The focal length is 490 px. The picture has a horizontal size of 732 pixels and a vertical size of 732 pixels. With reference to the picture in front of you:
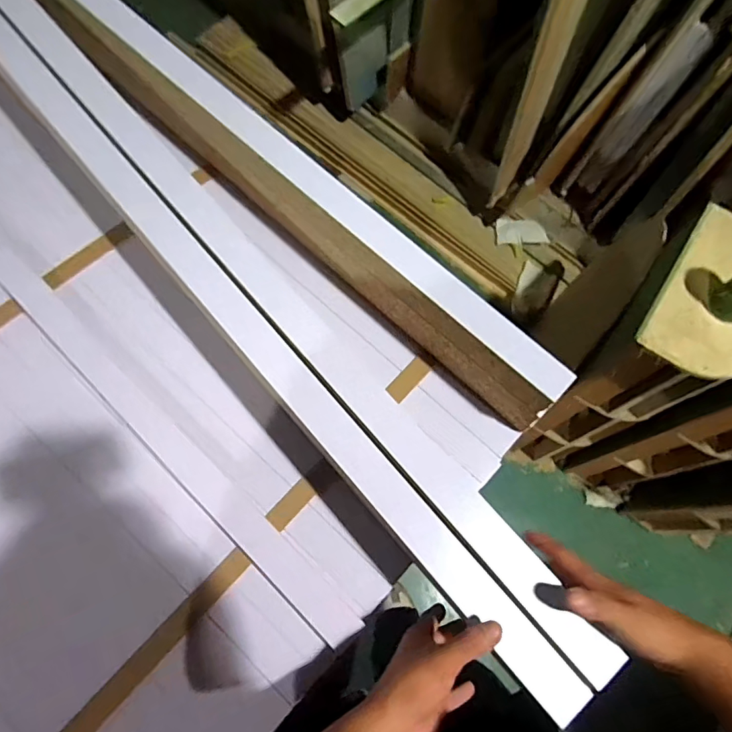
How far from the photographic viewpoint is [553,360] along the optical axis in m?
0.52

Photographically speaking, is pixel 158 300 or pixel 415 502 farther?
pixel 158 300

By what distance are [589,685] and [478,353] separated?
337 millimetres

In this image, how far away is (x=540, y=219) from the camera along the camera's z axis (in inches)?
69.58

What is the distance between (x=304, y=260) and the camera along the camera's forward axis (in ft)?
2.27

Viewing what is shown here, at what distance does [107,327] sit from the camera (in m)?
0.64

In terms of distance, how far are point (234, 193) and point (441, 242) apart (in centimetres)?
129.6

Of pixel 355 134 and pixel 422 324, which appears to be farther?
pixel 355 134

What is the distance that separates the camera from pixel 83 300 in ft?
2.13

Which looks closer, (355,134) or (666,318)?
(666,318)

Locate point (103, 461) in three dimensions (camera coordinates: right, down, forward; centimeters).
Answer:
(-30.5, 11.4, 56.6)

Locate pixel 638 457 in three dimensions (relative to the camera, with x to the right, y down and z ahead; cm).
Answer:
(76.5, 26.1, 134.6)

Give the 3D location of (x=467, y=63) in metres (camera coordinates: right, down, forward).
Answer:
(0.321, -0.935, 1.607)

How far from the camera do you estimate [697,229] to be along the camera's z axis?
3.077 feet

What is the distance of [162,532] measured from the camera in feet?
1.79

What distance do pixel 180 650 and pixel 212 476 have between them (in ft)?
0.61

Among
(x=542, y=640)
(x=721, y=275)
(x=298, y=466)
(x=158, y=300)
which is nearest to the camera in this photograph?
(x=542, y=640)

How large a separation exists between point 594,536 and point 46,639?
5.011ft

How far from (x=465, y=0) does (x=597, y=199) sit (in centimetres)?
69.7

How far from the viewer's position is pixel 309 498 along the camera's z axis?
22.51 inches

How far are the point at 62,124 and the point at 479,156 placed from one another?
57.38 inches

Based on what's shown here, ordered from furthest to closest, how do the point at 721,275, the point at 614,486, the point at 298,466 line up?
1. the point at 614,486
2. the point at 721,275
3. the point at 298,466

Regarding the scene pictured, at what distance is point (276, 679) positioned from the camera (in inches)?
19.59
